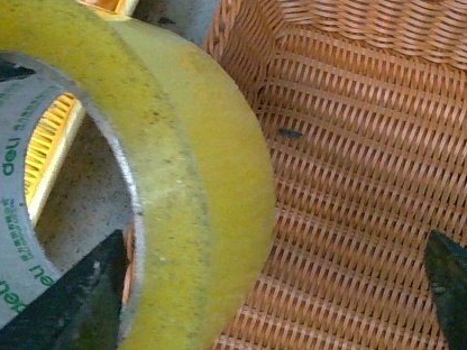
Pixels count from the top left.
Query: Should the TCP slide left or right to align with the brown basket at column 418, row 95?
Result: right
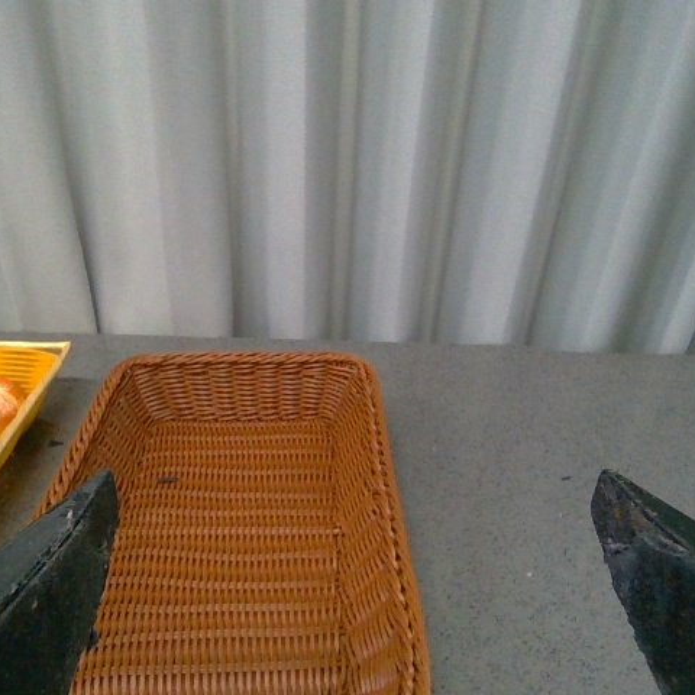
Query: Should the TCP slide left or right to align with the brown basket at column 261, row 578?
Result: left
